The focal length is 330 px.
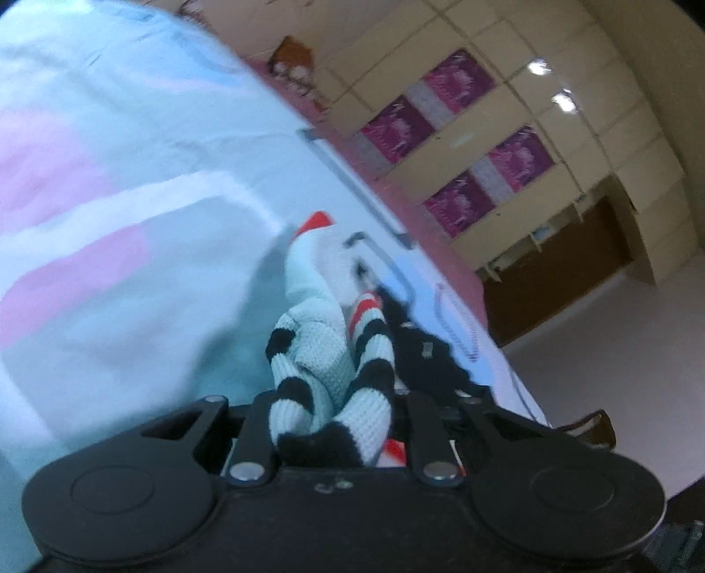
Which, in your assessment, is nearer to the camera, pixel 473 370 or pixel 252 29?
pixel 473 370

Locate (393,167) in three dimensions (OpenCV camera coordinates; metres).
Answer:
(0.359, -1.024, 2.367)

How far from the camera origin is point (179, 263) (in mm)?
159

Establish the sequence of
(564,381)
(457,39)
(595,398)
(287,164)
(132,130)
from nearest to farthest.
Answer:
(132,130) < (287,164) < (457,39) < (595,398) < (564,381)

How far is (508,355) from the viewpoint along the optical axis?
3377 mm

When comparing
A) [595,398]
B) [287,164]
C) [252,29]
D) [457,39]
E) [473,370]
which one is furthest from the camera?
[595,398]

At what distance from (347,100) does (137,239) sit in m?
2.517

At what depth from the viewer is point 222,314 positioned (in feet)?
0.543

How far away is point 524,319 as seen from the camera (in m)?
3.206

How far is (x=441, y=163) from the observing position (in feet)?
7.462

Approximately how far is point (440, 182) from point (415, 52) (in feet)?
3.458

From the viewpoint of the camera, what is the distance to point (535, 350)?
10.081ft

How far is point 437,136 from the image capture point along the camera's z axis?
7.140ft

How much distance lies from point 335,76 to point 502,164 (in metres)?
1.449

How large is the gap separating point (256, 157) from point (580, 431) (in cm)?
281.2

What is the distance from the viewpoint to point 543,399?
8.344ft

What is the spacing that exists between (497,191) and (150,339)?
2636mm

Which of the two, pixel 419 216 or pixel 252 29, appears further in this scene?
pixel 419 216

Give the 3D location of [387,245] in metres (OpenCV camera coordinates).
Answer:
(0.053, -0.072, 0.423)

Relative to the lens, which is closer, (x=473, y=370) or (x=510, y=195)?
(x=473, y=370)

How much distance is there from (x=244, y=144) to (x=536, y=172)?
2556 mm

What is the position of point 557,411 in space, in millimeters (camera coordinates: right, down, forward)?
(1840, 970, 2326)

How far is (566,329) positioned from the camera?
9.494 ft
